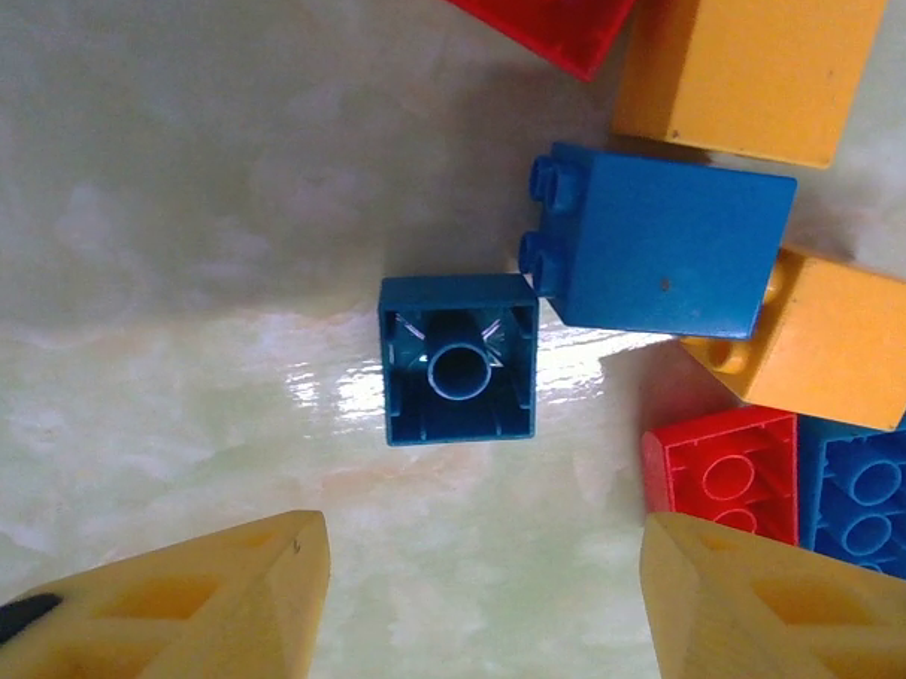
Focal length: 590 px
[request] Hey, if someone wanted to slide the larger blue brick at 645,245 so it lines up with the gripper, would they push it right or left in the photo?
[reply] left
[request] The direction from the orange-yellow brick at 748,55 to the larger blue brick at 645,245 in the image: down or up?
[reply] down
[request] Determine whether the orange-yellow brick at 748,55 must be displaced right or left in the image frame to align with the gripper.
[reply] left
